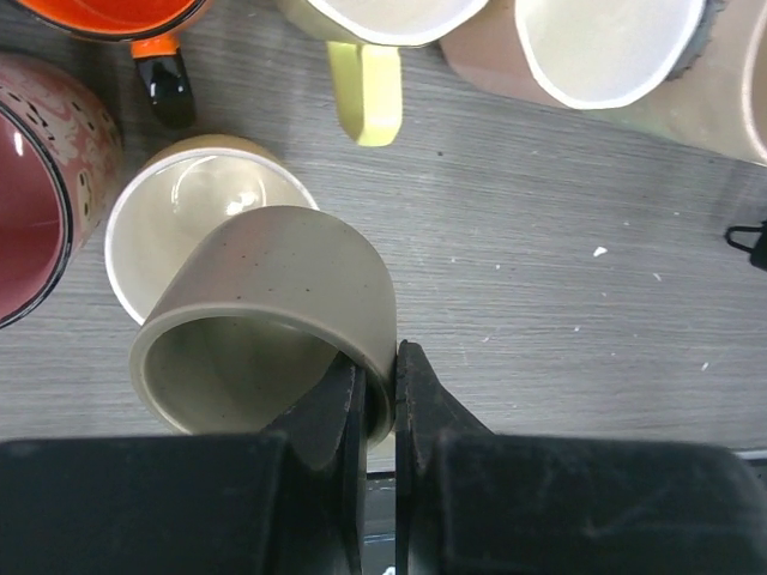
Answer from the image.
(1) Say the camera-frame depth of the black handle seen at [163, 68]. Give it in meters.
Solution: 0.191 meters
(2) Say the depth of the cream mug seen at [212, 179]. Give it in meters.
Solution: 0.277 meters
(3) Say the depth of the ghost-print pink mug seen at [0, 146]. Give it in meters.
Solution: 0.242 meters
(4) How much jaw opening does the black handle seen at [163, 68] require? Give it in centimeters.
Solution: 1.6 centimeters
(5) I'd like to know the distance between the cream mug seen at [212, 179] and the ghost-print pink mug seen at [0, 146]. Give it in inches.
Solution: 3.8 inches
